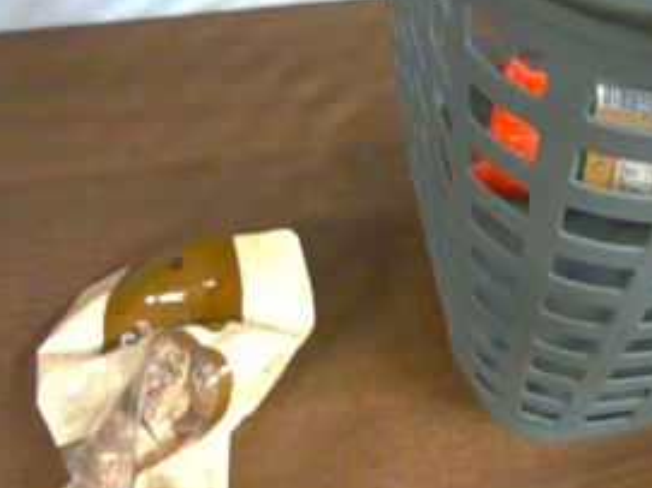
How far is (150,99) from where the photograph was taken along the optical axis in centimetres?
53.0

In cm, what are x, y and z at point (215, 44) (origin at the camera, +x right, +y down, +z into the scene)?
(-7.4, -13.6, 56.2)

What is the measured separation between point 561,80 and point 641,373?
0.159 m

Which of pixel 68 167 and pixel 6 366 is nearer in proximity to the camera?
pixel 6 366

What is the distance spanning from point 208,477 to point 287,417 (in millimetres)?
60

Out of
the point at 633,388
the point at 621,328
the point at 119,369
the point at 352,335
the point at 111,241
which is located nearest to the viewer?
the point at 621,328

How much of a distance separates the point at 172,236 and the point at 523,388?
0.235m

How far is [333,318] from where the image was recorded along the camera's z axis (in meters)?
0.413

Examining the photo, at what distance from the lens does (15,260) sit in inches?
17.82

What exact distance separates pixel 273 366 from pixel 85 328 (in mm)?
99

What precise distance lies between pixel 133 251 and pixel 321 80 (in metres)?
0.173

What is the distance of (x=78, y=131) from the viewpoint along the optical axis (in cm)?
51.6

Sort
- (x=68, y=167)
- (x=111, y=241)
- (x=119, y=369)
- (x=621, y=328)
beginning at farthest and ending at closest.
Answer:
(x=68, y=167) > (x=111, y=241) > (x=119, y=369) > (x=621, y=328)

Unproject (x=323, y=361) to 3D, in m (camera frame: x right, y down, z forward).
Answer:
(0.000, 0.060, 0.396)

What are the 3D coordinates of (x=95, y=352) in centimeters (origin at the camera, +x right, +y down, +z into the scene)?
(-10.6, 5.1, 37.4)

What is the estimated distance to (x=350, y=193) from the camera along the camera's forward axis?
1.530 ft

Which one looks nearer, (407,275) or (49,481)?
(49,481)

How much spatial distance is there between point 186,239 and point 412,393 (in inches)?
6.29

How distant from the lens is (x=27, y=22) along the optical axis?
1.912 ft

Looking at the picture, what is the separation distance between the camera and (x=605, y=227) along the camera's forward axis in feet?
0.658

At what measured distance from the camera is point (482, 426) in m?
0.366

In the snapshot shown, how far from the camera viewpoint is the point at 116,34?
57.6cm
